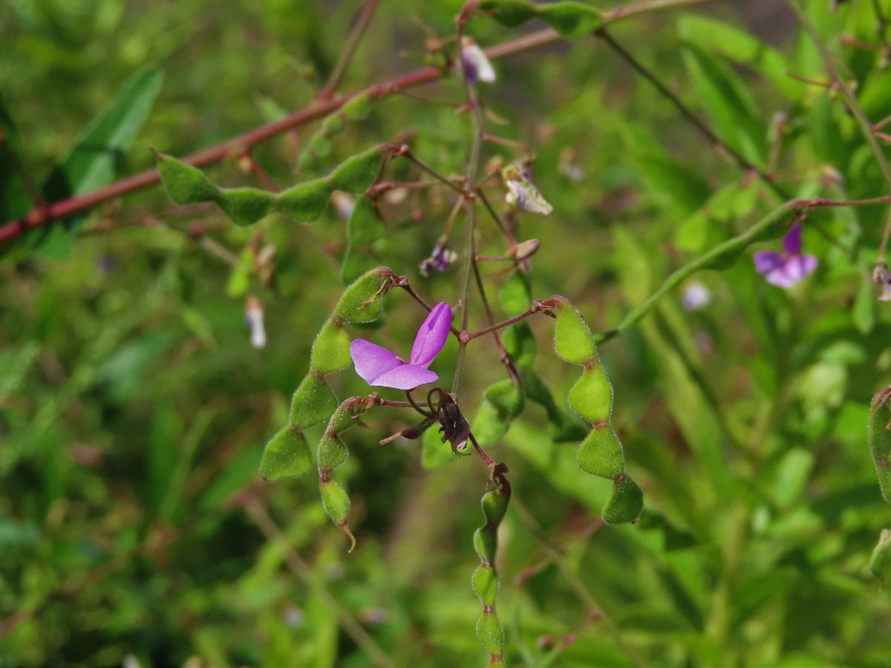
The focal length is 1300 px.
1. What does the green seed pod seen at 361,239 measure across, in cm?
Approximately 0.4 cm
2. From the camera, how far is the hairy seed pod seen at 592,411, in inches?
Approximately 5.5 in
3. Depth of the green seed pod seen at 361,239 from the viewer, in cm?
Approximately 16.9 cm
